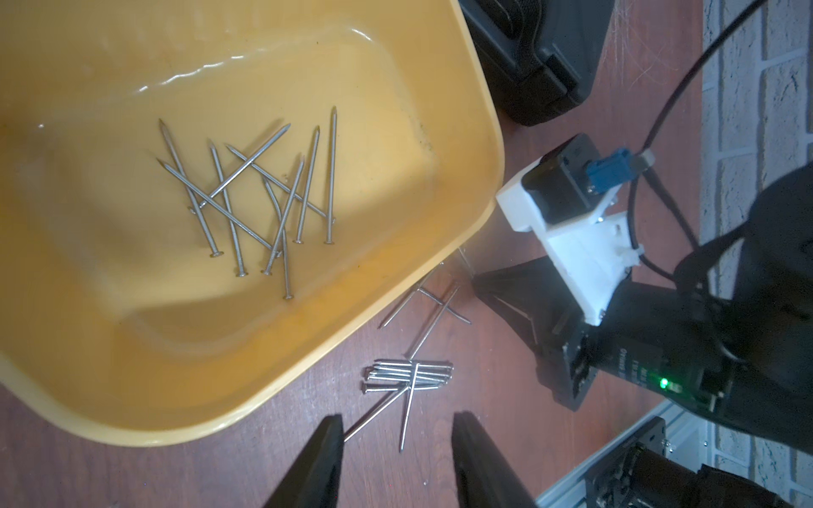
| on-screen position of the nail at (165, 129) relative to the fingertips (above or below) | above |
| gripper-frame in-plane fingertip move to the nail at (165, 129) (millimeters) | 127 left, 78 up |
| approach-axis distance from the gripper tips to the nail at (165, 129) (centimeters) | 10.5 |
